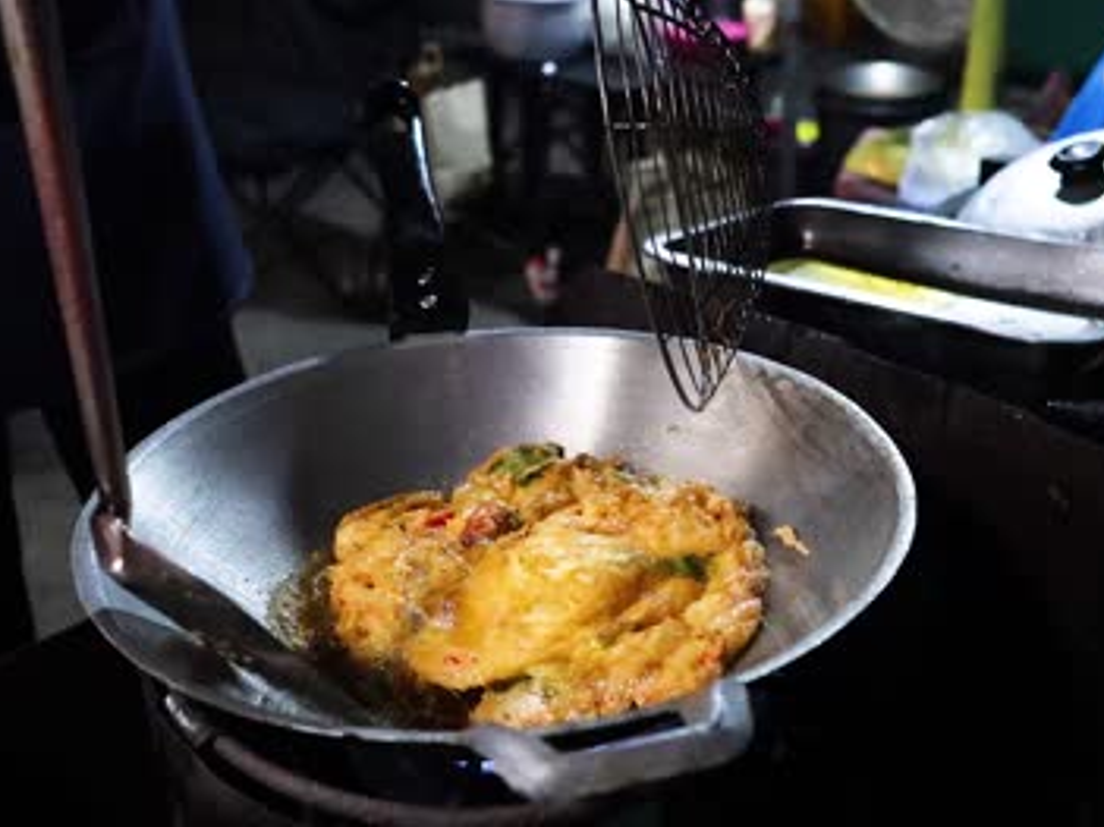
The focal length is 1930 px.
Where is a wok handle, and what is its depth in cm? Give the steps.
Position in the image: (624, 753)
Edge pixels: (495, 771), (753, 721)
Span in the image = √((753 - 495)² + (771 - 721)²) = 263 px
True span ≈ 10.1 cm
Depth = focal length × true span / span in the image = 1930 × 10.1 / 263 = 74.1 cm
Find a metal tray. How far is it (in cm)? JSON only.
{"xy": [948, 287], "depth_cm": 125.0}
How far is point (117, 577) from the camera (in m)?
0.821
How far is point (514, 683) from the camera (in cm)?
93.4
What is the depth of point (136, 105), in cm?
119.7
